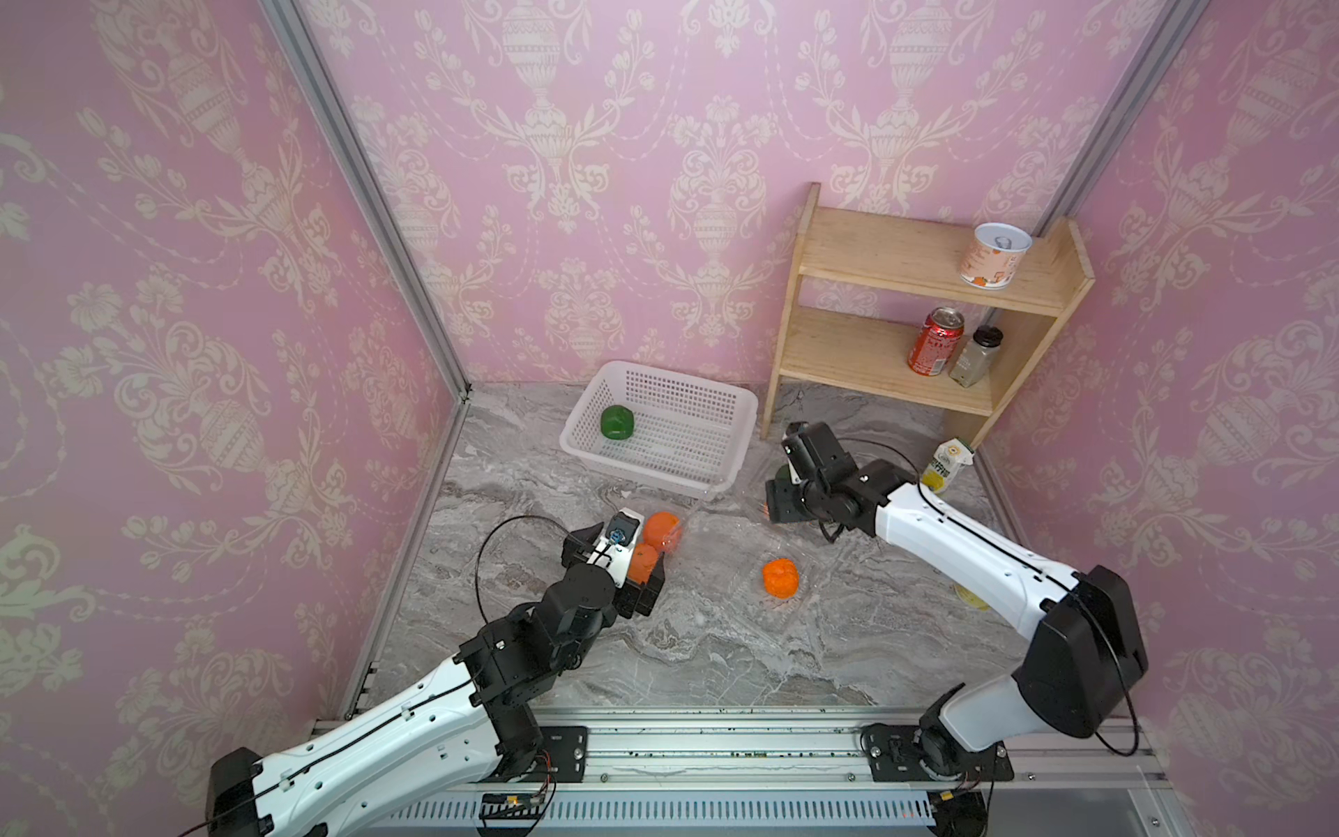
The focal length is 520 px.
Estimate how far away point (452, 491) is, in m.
1.050
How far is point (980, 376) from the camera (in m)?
0.918
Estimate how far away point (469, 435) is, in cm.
114.0
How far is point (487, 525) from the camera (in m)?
1.000
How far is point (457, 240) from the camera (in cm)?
98.0
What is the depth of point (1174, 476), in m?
0.727
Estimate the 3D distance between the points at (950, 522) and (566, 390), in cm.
90.7
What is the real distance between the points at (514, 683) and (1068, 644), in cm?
49.1
